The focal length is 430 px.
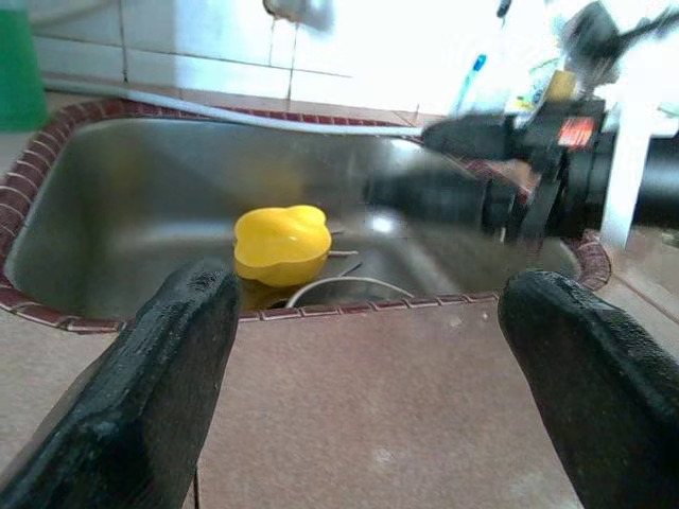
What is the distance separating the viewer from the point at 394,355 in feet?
0.64

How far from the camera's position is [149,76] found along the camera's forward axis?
478 millimetres

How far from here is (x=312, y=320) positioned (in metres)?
0.20

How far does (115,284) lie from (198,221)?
0.12 metres

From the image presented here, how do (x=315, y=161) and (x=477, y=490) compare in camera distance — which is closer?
(x=477, y=490)

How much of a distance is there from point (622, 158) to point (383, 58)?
18.09 inches

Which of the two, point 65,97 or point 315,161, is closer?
point 65,97

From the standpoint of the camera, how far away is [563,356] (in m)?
0.08

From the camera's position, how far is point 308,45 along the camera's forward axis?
1.709 ft

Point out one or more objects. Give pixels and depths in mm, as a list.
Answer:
- yellow bowl [282,242]: 471 mm

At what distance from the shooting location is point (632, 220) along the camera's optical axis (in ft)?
0.56

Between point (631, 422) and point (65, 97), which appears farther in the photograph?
point (65, 97)

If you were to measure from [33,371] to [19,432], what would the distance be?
0.03 metres

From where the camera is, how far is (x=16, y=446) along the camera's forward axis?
0.425ft

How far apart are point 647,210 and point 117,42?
50.7 cm

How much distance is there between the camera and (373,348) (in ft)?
0.64

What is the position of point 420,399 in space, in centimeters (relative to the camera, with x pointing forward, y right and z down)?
(17.6, 3.3, 6.0)

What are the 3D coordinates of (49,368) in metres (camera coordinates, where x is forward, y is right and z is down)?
(0.154, -0.107, 0.042)
